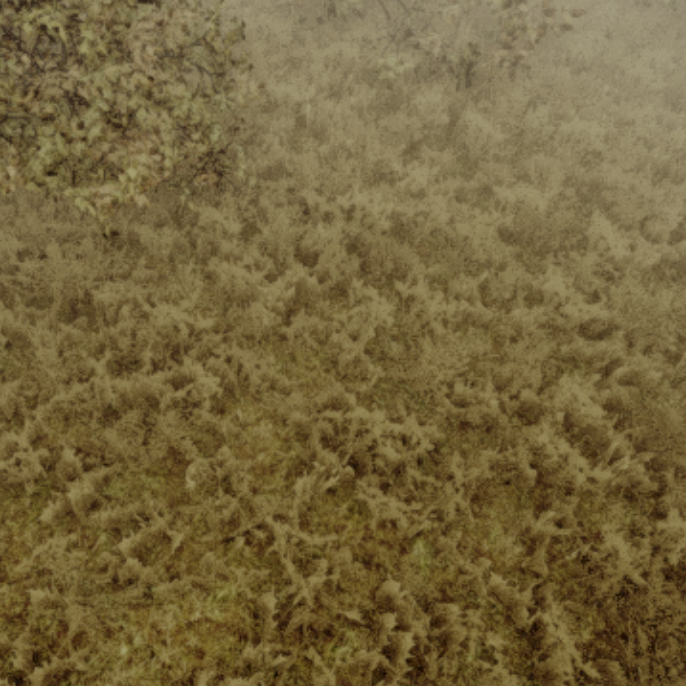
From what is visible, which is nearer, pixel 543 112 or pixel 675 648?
pixel 675 648

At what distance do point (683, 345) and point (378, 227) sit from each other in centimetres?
331

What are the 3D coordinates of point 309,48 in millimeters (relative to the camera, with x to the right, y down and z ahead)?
(-472, -3995, 8029)

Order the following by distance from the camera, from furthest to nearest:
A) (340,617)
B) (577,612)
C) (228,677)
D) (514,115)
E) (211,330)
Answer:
1. (514,115)
2. (211,330)
3. (577,612)
4. (340,617)
5. (228,677)

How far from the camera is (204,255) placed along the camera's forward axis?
6.30 meters

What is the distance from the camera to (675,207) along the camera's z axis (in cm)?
773

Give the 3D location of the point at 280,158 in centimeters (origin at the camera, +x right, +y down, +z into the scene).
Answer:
(-74, -216, 695)

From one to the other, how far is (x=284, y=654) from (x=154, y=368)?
253 cm

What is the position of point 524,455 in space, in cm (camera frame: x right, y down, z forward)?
(150, 92, 536)

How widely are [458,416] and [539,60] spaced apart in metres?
6.45

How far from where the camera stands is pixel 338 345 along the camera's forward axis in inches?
233

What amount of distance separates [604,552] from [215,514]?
2891 mm

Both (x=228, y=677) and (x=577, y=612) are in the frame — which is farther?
(x=577, y=612)

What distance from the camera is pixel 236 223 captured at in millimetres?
5901

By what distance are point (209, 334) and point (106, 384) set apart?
1.02 m

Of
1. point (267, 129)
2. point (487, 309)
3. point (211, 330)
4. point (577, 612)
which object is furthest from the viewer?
point (267, 129)

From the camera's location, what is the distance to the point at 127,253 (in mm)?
6114

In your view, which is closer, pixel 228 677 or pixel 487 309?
pixel 228 677

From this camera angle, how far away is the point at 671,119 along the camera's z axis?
8.96 m

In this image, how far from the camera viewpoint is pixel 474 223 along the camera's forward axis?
21.5 ft

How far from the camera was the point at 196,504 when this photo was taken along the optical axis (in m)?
4.94

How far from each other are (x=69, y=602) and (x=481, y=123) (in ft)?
21.6

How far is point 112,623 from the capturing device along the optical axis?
410 cm
